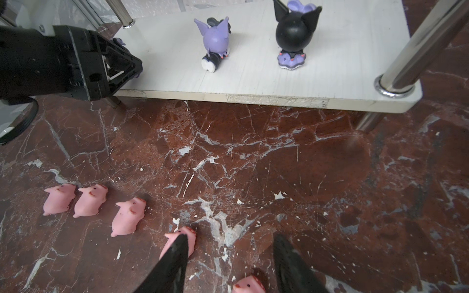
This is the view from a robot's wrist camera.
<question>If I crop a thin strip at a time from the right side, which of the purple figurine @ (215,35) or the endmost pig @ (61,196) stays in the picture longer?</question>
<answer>the endmost pig</answer>
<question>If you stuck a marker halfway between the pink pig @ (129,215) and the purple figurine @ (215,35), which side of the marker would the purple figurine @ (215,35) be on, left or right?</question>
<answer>right</answer>
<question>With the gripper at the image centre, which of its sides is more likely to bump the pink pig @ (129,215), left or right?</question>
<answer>left</answer>
